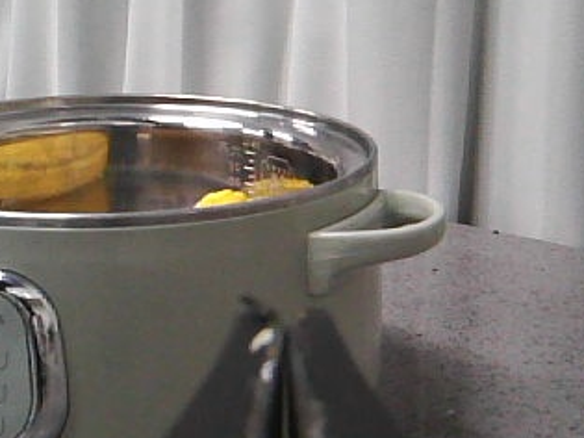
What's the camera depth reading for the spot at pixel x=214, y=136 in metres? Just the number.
0.503
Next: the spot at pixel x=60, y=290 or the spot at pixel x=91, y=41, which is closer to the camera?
spot at pixel x=60, y=290
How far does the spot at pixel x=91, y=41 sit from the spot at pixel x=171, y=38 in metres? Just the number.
0.122
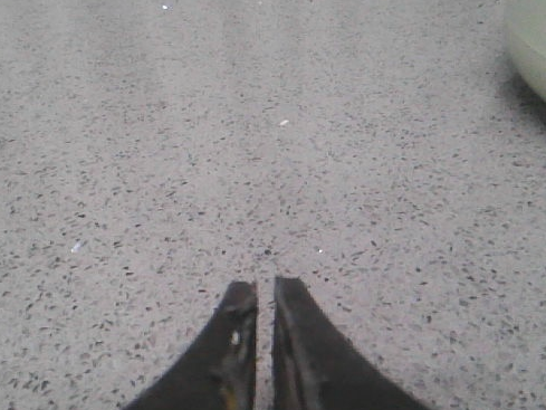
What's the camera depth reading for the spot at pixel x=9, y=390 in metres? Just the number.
0.155
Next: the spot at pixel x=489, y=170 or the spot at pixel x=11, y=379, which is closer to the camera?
spot at pixel x=11, y=379
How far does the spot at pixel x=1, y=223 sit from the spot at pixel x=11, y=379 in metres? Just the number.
0.076
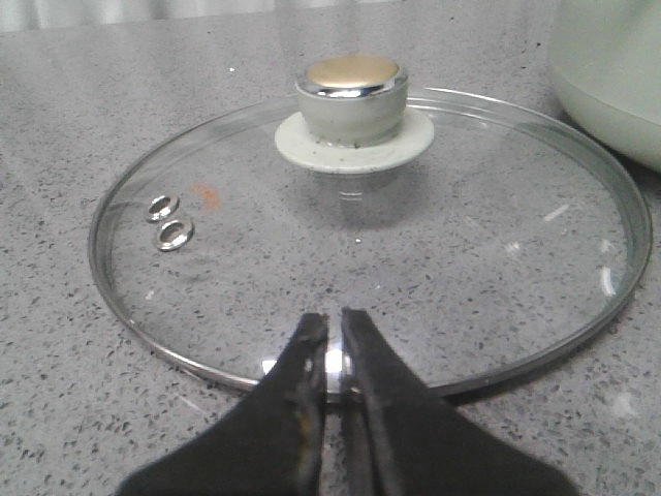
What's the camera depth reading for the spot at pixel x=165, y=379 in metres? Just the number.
0.168
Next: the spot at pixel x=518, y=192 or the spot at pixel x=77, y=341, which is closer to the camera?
spot at pixel x=77, y=341
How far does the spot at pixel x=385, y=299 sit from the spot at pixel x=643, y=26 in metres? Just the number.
0.146
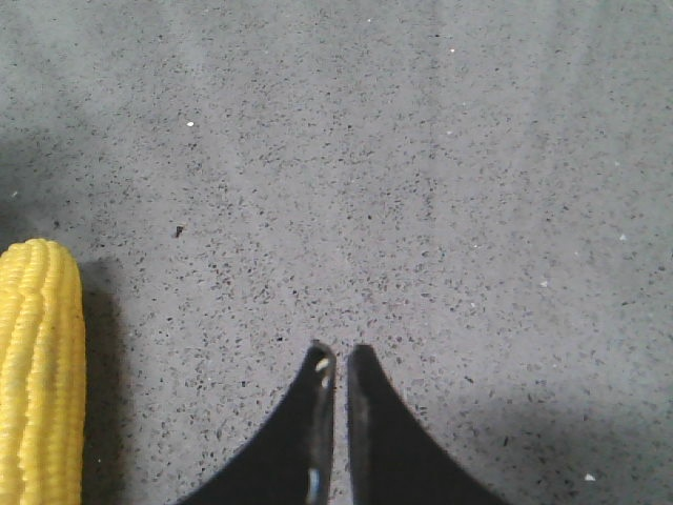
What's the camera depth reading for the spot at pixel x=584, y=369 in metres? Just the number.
0.219
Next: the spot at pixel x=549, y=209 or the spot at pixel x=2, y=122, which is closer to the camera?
spot at pixel x=549, y=209
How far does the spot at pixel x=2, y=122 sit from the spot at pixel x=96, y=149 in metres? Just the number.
0.090
